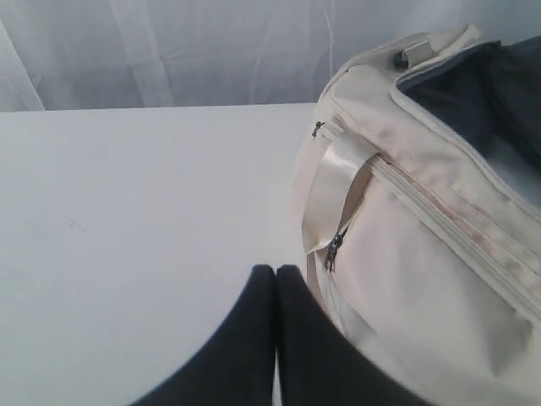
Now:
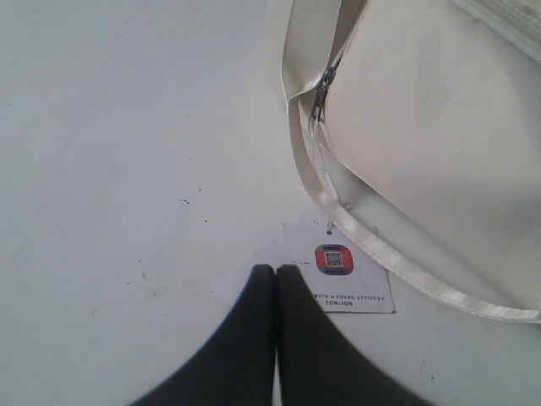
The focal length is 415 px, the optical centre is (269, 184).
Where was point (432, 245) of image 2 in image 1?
[420, 381]
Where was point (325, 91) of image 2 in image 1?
[335, 252]
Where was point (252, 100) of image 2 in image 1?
[277, 226]
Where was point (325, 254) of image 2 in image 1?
hidden
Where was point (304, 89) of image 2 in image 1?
[319, 245]
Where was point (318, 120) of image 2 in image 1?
[329, 270]
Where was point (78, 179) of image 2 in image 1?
[140, 307]
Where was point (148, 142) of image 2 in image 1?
[194, 270]
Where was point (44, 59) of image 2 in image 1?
[108, 182]
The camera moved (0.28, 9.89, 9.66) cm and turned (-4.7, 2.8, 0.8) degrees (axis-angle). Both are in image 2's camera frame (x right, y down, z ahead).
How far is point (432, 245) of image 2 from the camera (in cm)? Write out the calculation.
Match in image 1: (420, 381)
Lens distortion: small
With the camera's turn undone = (420, 381) rotated by (4.7, -2.8, -0.8) degrees = (395, 336)
Disparity in y = 336 - 245 = 91 px
Pixels from centre = 336 - 184 = 152 px
Depth = (focal length * move down - pixels from centre * move ahead) / disparity = (415 * 9.89 - 152 * 9.66) / 91 = (4104.35 - 1468.32) / 91 = 2636.03 / 91 = 29.0 cm
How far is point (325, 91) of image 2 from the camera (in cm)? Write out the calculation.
Match in image 1: (335, 252)
Lens distortion: small
With the camera's turn undone = (335, 252) rotated by (4.7, -2.8, -0.8) degrees = (314, 216)
Disparity in y = 216 - 91 = 125 px
Pixels from centre = 216 - 184 = 32 px
Depth = (focal length * move down - pixels from centre * move ahead) / disparity = (415 * 9.89 - 32 * 9.66) / 125 = (4104.35 - 309.12) / 125 = 3795.23 / 125 = 30.4 cm
